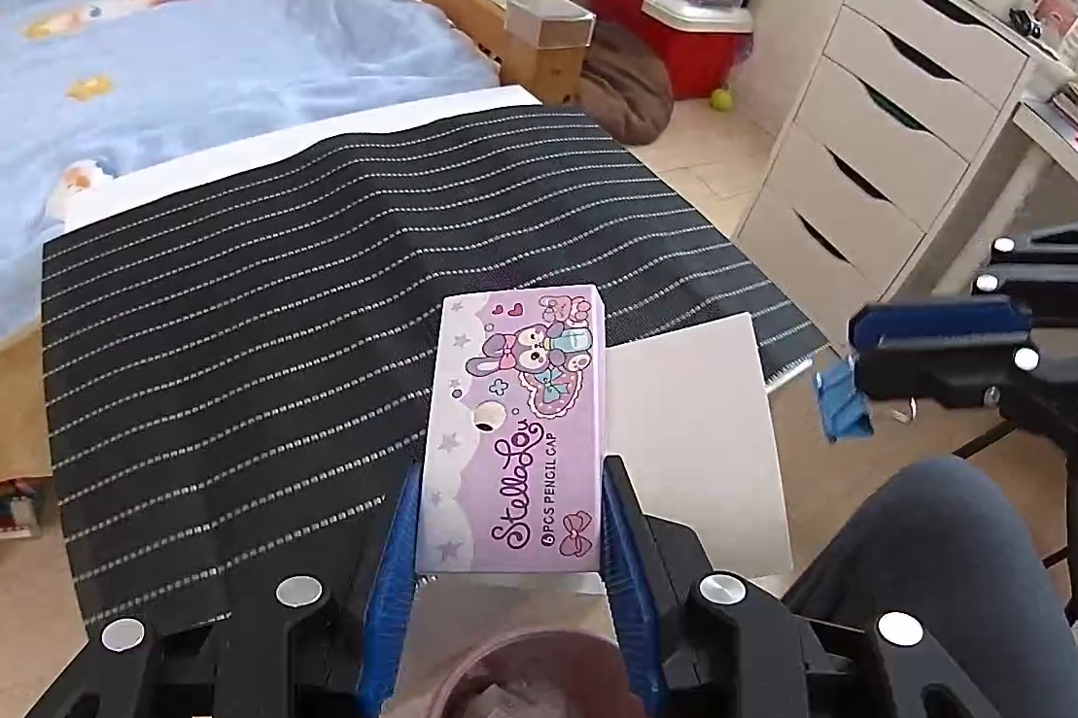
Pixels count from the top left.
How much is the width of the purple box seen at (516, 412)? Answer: 3.4 cm.
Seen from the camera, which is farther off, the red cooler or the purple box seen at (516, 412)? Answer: The red cooler.
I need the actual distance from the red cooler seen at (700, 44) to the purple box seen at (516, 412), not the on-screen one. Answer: 164.7 cm.
